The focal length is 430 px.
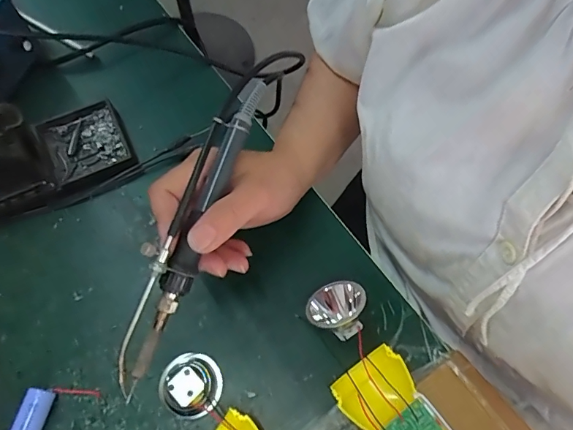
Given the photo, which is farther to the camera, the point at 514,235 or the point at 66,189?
the point at 66,189

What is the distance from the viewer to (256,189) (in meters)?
0.28

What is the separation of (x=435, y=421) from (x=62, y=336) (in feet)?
0.88

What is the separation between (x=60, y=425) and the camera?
0.959ft

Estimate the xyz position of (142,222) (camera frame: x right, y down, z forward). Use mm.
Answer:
(-121, 6, 359)

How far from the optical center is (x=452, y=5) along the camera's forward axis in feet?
0.71

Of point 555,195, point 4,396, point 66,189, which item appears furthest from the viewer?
point 66,189

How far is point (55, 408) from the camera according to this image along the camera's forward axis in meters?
0.30

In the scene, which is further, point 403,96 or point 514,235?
point 403,96

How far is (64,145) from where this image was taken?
37.6 cm

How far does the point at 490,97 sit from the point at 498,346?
15.8cm

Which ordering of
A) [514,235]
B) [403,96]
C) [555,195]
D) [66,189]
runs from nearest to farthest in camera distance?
[555,195]
[514,235]
[403,96]
[66,189]

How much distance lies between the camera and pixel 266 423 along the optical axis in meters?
0.30

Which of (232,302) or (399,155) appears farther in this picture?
(232,302)

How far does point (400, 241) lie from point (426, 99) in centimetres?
11.8

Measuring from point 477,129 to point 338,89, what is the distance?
14.2 centimetres

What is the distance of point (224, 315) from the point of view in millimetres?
327

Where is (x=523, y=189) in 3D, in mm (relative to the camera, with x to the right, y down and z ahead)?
(121, -13, 219)

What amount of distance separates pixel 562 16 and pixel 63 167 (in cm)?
36.3

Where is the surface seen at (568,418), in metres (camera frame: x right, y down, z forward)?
(0.223, 0.161, 0.339)

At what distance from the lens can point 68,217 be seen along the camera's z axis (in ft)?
1.17

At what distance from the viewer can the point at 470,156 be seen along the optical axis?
0.24m

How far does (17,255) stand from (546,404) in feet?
1.44
